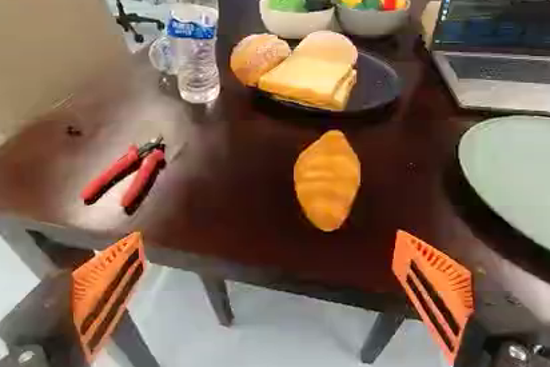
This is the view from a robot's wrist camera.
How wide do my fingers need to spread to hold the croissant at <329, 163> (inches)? To fit around the croissant at <329, 163>, the fingers should spread 2.8 in.
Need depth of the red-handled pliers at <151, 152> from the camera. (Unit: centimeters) The red-handled pliers at <151, 152> has a depth from the camera of 37.9 cm.
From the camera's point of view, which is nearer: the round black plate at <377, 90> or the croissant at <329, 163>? Of the croissant at <329, 163> and the round black plate at <377, 90>, the one nearer the lens is the croissant.
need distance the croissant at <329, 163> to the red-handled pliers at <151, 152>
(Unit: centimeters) The 3D distance between the croissant at <329, 163> and the red-handled pliers at <151, 152> comes to 21.2 cm.
